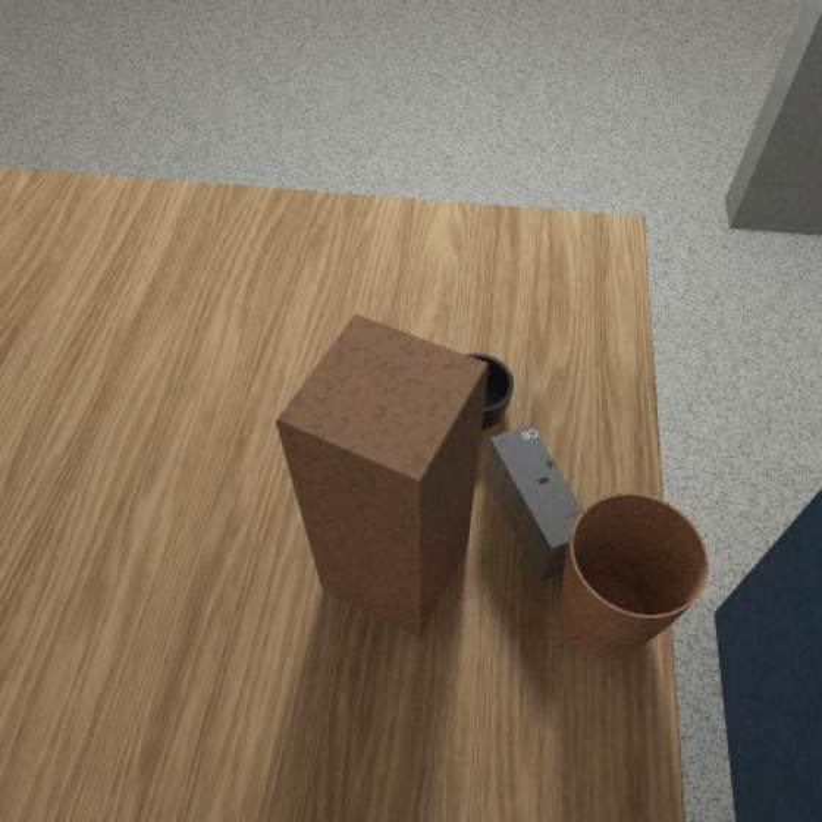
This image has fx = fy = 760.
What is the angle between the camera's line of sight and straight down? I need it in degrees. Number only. 36
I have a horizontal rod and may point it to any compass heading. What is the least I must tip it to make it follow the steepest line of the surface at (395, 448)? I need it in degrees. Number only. 0
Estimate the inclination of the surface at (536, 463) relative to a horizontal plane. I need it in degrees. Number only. 0
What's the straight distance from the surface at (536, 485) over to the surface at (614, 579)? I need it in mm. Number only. 78
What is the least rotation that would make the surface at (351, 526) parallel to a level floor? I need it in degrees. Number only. 90
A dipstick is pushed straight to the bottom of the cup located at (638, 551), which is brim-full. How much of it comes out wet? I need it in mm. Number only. 89
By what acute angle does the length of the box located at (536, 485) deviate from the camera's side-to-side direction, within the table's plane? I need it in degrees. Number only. 68
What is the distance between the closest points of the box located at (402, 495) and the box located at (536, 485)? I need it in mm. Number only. 32
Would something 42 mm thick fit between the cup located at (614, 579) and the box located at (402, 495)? Yes
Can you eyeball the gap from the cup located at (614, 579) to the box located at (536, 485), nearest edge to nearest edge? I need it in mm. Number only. 4
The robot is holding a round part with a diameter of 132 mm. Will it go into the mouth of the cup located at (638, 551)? No
